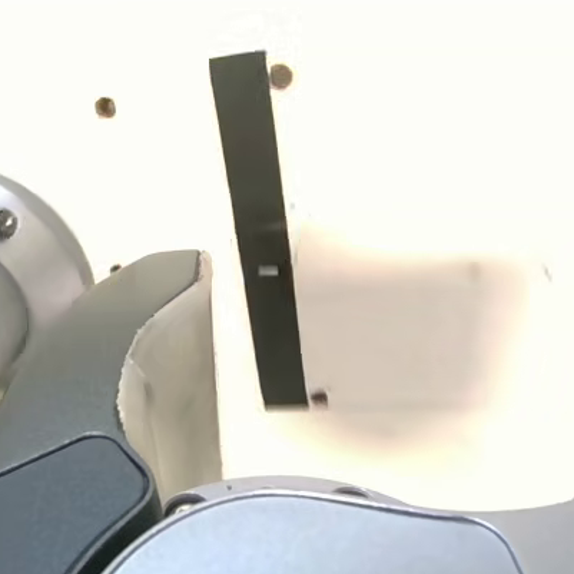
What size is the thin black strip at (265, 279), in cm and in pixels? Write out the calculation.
Physical size ≈ 14.7 cm
Opposite edges: (236, 55), (282, 405)
Size in the image = √((282 - 236)² + (405 - 55)²) = 353 px
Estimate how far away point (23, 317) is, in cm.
22.5
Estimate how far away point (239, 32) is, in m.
0.186
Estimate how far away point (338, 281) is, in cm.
22.2
